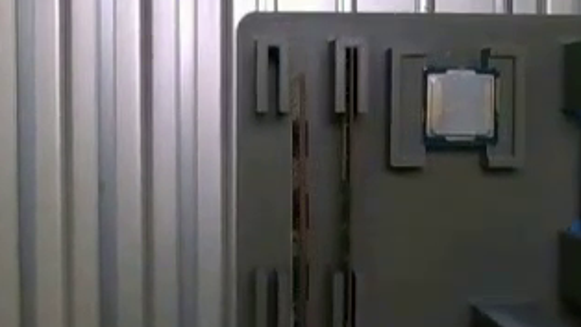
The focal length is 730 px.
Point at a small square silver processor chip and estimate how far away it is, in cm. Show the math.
Pixel: (461, 96)
Edge pixels: (459, 69), (459, 143)
Span in pixels = 143 − 69 = 74 px
Physical span ≈ 3.5 cm
Distance = focal length × physical span ÷ span in pixels = 730 × 3.5 ÷ 74 = 34.5 cm
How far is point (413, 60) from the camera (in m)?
0.35
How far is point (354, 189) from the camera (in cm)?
35.7
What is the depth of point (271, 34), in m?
0.35
